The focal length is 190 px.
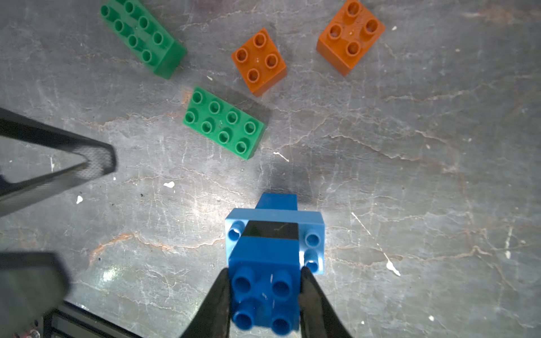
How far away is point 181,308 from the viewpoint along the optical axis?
0.213m

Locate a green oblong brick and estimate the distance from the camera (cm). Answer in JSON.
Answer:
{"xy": [223, 123], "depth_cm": 15.4}

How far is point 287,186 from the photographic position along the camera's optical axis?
0.172 meters

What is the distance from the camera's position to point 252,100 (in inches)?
6.55

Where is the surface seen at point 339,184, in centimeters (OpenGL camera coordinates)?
(6.5, -1.4, -16.5)

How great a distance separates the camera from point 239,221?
4.79 inches

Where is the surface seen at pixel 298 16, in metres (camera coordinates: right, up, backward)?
(0.027, 0.113, -0.151)

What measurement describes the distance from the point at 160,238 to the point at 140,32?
18.2cm

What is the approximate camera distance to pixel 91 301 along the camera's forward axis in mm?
234

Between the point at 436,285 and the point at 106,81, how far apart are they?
35.3cm

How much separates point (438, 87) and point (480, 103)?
0.102 ft

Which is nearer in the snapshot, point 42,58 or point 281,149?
point 281,149

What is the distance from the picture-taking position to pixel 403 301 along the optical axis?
0.561 ft

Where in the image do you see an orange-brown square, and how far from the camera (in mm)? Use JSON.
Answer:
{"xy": [258, 61], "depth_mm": 142}

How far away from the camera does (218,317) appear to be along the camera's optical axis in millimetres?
67

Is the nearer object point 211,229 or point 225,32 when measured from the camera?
point 225,32

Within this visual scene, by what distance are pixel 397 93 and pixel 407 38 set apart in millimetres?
37

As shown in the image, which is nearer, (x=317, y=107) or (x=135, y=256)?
(x=317, y=107)

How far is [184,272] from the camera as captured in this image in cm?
20.5
